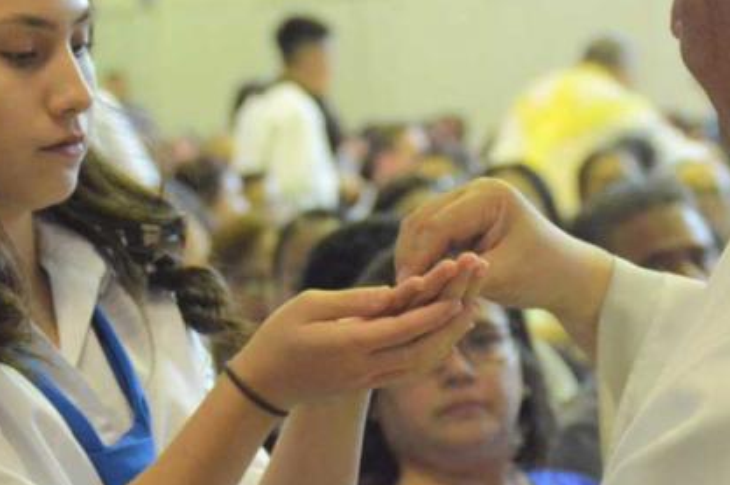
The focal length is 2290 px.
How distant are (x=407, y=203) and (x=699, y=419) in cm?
330

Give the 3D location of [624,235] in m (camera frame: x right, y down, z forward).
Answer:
(0.52, -0.01, 4.64)

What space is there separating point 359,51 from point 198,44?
4.60 feet

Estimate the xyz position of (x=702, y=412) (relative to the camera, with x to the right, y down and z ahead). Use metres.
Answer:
(0.25, 0.13, 1.73)

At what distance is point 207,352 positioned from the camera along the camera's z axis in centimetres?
243

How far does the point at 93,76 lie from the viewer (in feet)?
7.67

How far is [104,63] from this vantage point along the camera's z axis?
16.5 m

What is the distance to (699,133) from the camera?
1135cm

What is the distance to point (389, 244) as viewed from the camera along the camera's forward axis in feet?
12.4

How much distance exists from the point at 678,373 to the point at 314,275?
2.05 meters

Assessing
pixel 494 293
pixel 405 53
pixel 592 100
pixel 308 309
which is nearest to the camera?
pixel 308 309

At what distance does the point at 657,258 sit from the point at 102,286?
2456 millimetres

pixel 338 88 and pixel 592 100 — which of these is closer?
pixel 592 100

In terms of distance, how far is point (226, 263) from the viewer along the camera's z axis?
19.3ft

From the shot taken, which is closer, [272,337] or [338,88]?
[272,337]

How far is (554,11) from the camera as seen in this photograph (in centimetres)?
1440

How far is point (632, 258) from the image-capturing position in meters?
4.62

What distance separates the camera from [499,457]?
336 centimetres

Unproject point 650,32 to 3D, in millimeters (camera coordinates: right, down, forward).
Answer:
(1744, -1286, 14073)

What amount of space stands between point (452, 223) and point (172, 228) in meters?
0.30

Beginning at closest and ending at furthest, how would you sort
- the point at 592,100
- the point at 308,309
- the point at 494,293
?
1. the point at 308,309
2. the point at 494,293
3. the point at 592,100

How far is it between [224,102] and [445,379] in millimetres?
12916
